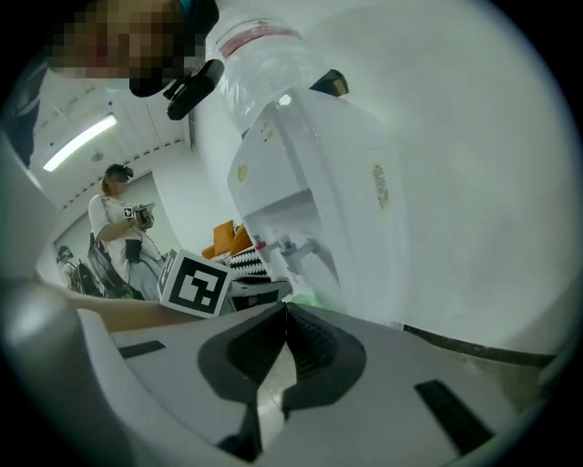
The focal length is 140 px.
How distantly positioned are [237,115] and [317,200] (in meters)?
0.285

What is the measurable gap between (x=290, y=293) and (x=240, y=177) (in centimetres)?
23.1

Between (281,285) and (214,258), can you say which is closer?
(281,285)

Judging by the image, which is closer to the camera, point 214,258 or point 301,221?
point 301,221

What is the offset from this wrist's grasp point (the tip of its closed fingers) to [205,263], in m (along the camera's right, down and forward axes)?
(-0.092, -0.019, 0.037)

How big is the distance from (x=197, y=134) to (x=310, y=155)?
108.02 inches

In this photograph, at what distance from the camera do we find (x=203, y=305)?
0.133 m

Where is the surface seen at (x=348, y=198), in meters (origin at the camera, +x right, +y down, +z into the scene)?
(0.059, -0.036, 0.132)

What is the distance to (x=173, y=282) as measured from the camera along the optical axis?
0.119 meters

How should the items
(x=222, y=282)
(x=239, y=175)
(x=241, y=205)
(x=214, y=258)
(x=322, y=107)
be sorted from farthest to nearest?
(x=214, y=258) → (x=241, y=205) → (x=239, y=175) → (x=222, y=282) → (x=322, y=107)

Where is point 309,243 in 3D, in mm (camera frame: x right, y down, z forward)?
(28, 13, 204)

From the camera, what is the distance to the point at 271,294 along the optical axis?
8.25 inches

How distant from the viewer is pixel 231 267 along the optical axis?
64.5 cm

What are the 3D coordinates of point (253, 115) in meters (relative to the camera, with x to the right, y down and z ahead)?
(-0.068, -0.219, 0.204)

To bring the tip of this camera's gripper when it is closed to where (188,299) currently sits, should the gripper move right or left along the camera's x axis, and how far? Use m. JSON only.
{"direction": "left", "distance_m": 0.107}

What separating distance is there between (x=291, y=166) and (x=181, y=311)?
7.73 inches

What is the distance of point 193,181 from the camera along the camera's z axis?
2348 millimetres

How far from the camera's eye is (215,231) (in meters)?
2.008

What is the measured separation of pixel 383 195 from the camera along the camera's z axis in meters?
0.180

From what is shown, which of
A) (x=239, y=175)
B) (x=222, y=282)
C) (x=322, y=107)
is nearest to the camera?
(x=322, y=107)

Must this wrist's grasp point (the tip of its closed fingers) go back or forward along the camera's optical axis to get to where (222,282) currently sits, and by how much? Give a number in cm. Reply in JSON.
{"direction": "forward", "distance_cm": 4.4}

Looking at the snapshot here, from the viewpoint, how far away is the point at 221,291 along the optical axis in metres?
0.147

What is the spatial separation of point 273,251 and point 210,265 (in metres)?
0.170

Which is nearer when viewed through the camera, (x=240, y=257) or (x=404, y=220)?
(x=404, y=220)

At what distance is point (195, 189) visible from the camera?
7.802 feet

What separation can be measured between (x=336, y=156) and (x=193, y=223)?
3.046 metres

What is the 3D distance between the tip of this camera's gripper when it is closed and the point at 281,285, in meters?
0.131
